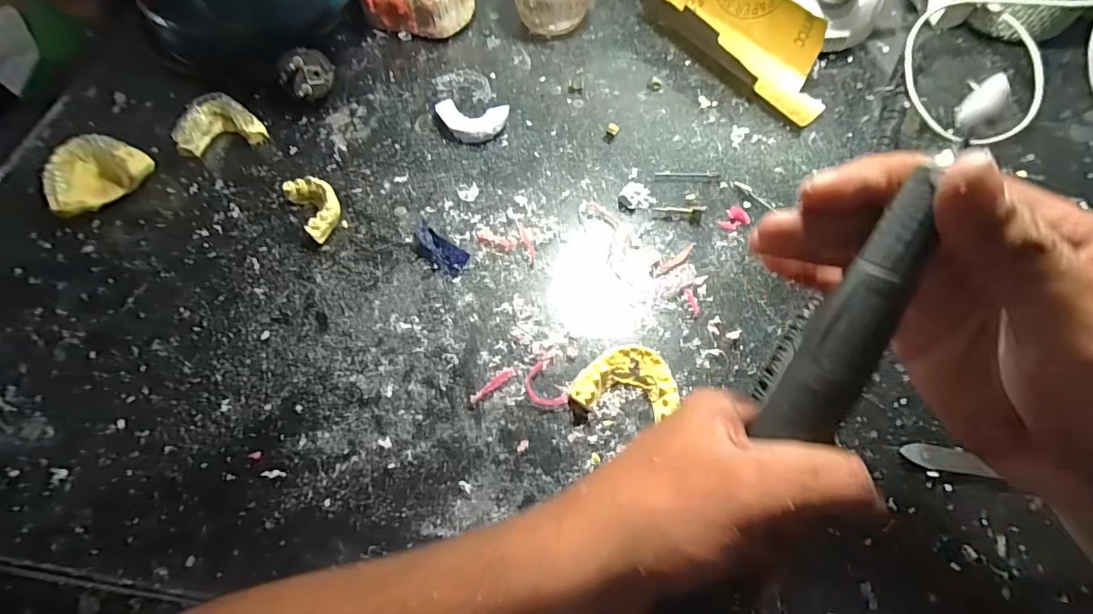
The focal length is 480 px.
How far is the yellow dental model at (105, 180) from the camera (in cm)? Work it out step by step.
Edges: (48, 206), (151, 157)
Real size ≈ 8.1 cm
Apparent size = √((151 − 48)² + (206 − 157)²) = 114 px
Distance = focal length × real size / apparent size = 480 × 8.1 / 114 = 34.1 cm
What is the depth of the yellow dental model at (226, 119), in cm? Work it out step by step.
Edges: (172, 139), (261, 121)
Real size ≈ 6.9 cm
Apparent size = √((261 − 172)² + (139 − 121)²) = 91 px
Distance = focal length × real size / apparent size = 480 × 6.9 / 91 = 36.4 cm
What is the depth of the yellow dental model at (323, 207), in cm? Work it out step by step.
Edges: (286, 180), (323, 243)
Real size ≈ 5.1 cm
Apparent size = √((323 − 286)² + (243 − 180)²) = 73 px
Distance = focal length × real size / apparent size = 480 × 5.1 / 73 = 33.5 cm
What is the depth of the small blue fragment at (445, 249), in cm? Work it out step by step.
Edges: (414, 232), (464, 269)
Real size ≈ 4.2 cm
Apparent size = √((464 − 414)² + (269 − 232)²) = 62 px
Distance = focal length × real size / apparent size = 480 × 4.2 / 62 = 32.5 cm
